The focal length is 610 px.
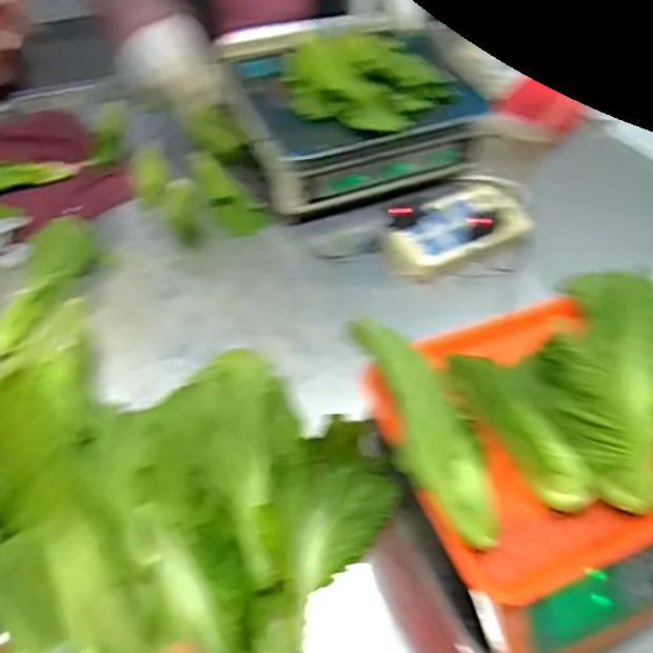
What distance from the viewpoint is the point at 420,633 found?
55.2 cm

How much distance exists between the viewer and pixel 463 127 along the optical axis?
834mm

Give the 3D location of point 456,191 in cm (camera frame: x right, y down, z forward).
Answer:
(18.1, -18.9, 84.5)

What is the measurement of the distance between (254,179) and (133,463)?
461 mm

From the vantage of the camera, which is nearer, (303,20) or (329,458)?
(329,458)

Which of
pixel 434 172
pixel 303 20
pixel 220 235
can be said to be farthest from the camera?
pixel 303 20

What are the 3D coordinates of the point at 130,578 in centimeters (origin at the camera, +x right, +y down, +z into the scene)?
(-16.3, 21.0, 50.4)

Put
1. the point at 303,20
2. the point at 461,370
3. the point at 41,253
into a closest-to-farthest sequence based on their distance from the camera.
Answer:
the point at 461,370, the point at 41,253, the point at 303,20

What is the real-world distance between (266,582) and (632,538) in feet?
0.985

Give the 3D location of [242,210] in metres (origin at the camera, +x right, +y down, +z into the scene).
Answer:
(-0.113, -0.158, 0.821)

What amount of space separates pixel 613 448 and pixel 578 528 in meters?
0.071

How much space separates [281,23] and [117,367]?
0.647 m

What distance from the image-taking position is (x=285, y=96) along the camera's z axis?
78.1cm

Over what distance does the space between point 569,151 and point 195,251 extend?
2.242 ft

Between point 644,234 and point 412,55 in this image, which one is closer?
point 412,55

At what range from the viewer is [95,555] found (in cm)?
51.7

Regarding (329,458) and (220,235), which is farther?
(220,235)

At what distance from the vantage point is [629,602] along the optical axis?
52.5 cm

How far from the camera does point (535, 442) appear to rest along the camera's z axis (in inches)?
19.53

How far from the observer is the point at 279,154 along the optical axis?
772mm

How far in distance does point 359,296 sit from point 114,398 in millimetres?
319

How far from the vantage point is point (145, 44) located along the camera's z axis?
680 mm

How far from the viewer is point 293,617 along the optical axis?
0.522 m
